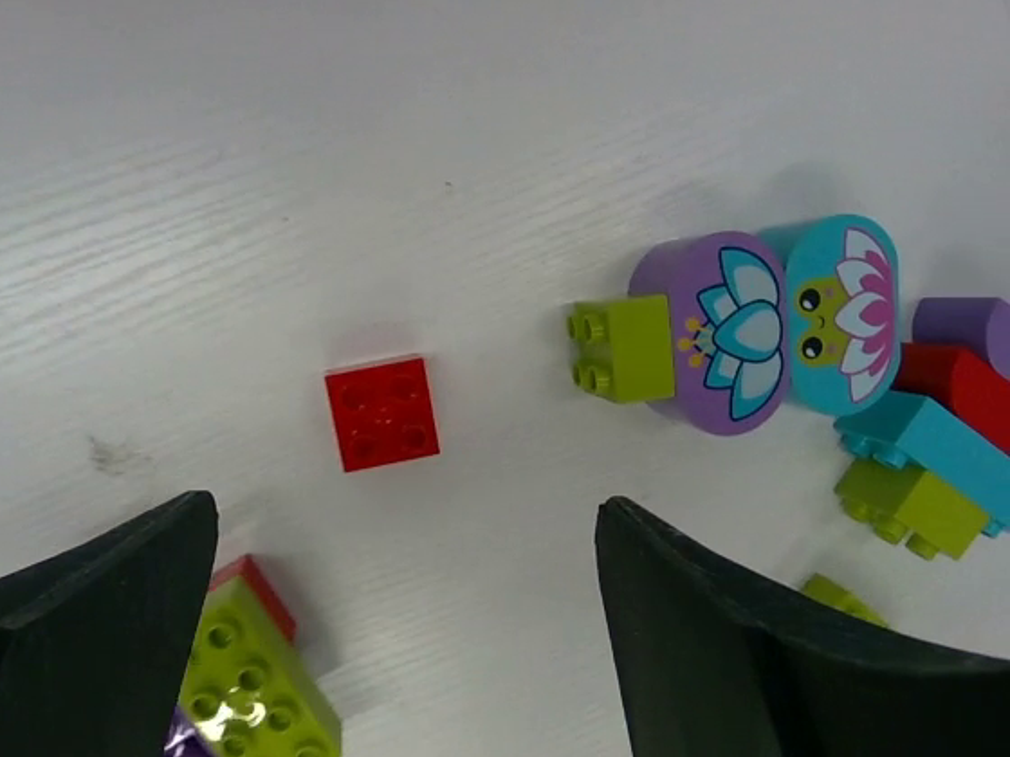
Suppose the lime long brick at [908, 500] gets towed away from the lime green brick at [249, 698]. Which side of the lime long brick at [908, 500] is at the back, right or left?
A. right
B. left
Answer: B
Looking at a see-through print of this image from behind, is the lime green brick at [249, 698] to the left or right of the lime long brick at [908, 500]?
A. right
B. left
Answer: A
Looking from the bottom of the picture upward, is the lime long brick at [908, 500] seen later than the lime green brick at [249, 698]?
A. yes
B. no
Answer: A
With pixel rows counted downward from the top edge, which has the smaller row number, the purple brick at [976, 323] or the lime long brick at [908, 500]?
A. the lime long brick
B. the purple brick
Answer: B
In a Ken Burns effect going from the purple brick at [976, 323] to the red lego at [383, 404], does the view drift right or left?
A. right
B. left
Answer: B
If the purple brick at [976, 323] tows the red lego at [383, 404] behind it, which way is the pair heading in the image, left or right?
A. right
B. left
Answer: A
